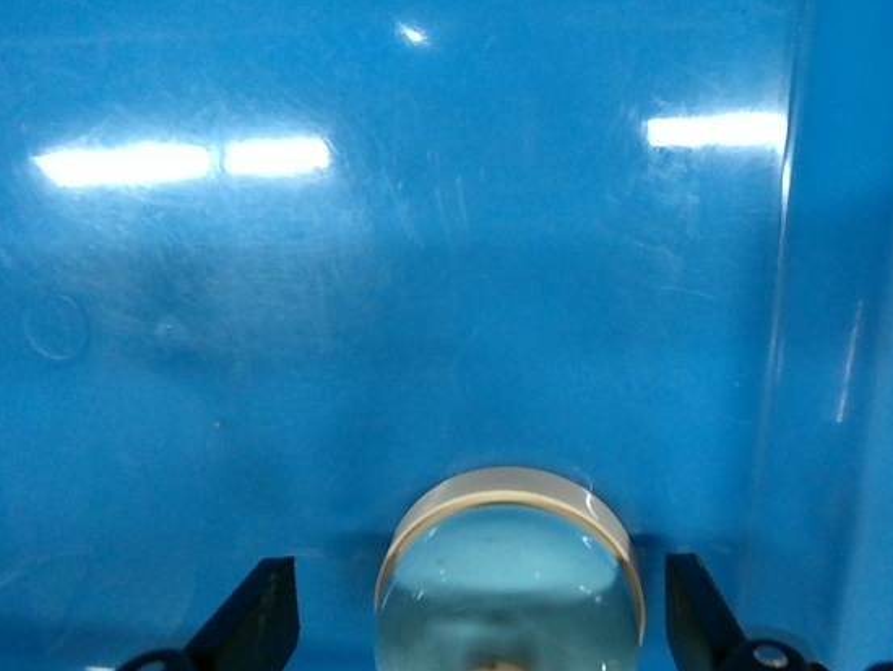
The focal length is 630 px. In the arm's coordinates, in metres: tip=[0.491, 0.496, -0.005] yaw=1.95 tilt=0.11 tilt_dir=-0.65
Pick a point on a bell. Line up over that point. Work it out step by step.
Bell: at (509, 597)
Where the gripper would land: (480, 566)
Offset right in the picture ≈ 0.011 m
Offset up in the picture ≈ 0.015 m (measured in the arm's xy plane; from this camera angle, the point appears below the landing spot)
Picture right, in the arm's axes = (cos(yaw), sin(yaw)) = (cos(1.95), sin(1.95)) = (-0.370, 0.929)
Picture up, in the arm's axes = (-sin(yaw), cos(yaw)) = (-0.929, -0.370)
Move = offset right · picture right + offset up · picture up = 0.011 · (-0.370, 0.929) + 0.015 · (-0.929, -0.370) = (-0.018, 0.005) m
Target = tip + move = (0.491, 0.496) + (-0.018, 0.005) = (0.473, 0.501) m
Length of the move = √((-0.018)² + 0.005²) = 0.019 m
Already lined up (within 0.02 m)? 0.019 < 0.02, so yes
